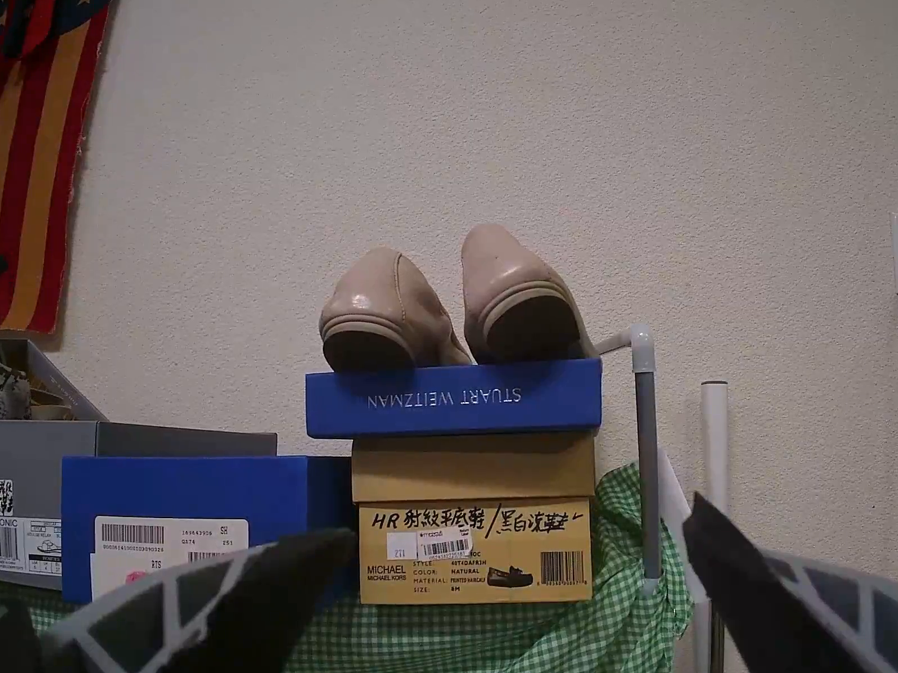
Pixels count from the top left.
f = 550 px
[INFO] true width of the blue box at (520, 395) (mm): 37
